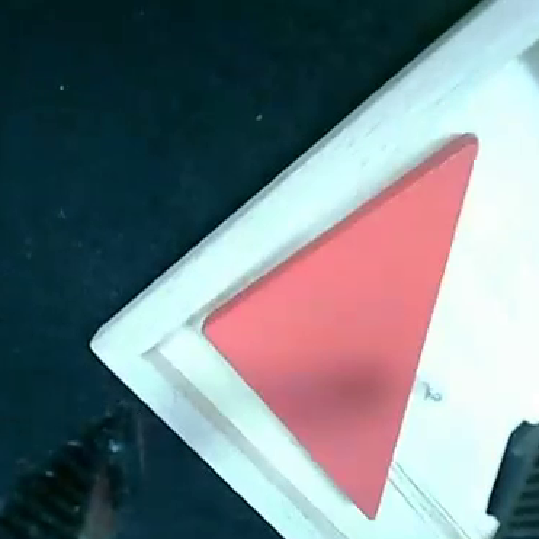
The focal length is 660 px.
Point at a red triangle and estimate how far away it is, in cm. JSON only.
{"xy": [355, 318], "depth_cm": 15.4}
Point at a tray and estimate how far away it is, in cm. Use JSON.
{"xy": [311, 188], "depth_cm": 14.2}
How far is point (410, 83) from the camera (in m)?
0.130
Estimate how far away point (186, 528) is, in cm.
20.2
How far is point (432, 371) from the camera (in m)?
0.164
